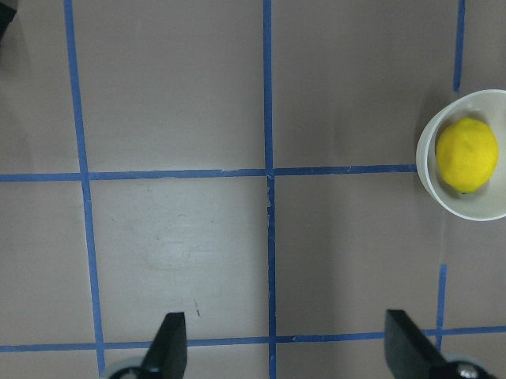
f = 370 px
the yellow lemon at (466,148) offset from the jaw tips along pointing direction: 28.0 centimeters.
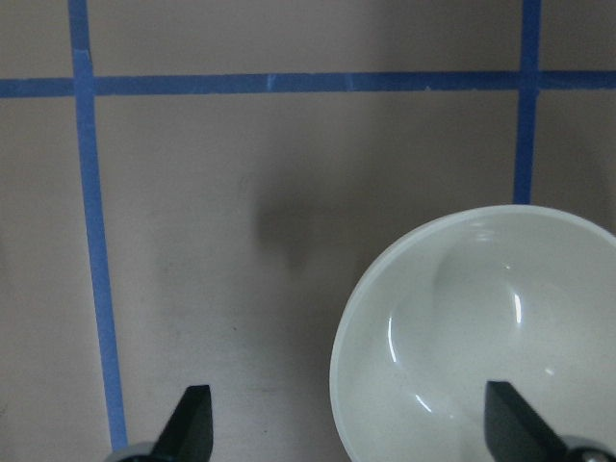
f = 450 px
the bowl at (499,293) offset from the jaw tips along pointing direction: 9.1 centimeters.
